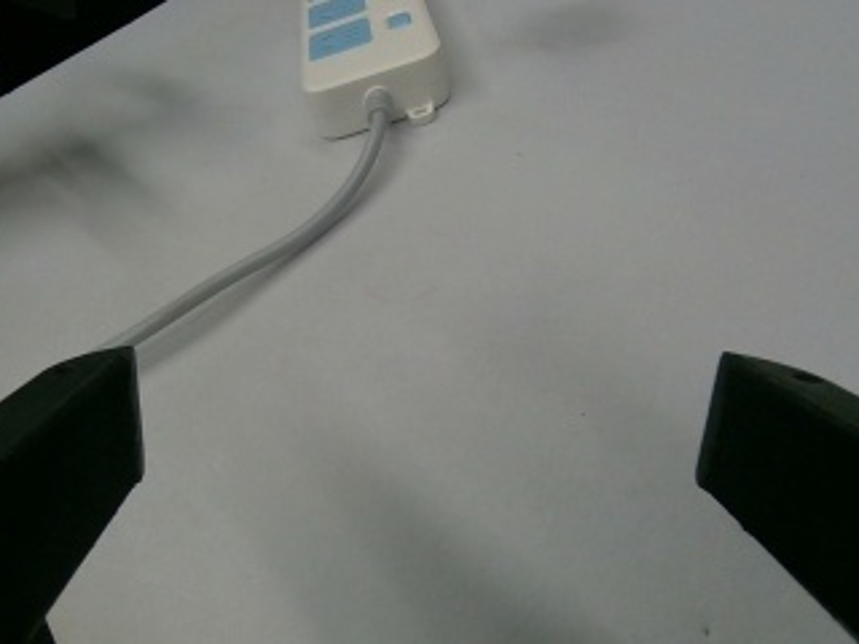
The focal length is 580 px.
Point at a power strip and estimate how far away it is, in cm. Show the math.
Pixel: (369, 38)
Opposite edges: (304, 72), (439, 48)
Size in the image = √((439 − 304)² + (72 − 48)²) = 137 px
True size ≈ 6.6 cm
Distance = focal length × true size ÷ size in the image = 580 × 6.6 ÷ 137 = 27.9 cm
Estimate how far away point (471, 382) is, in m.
0.18
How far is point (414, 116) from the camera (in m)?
0.27
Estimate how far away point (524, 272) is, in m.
0.20
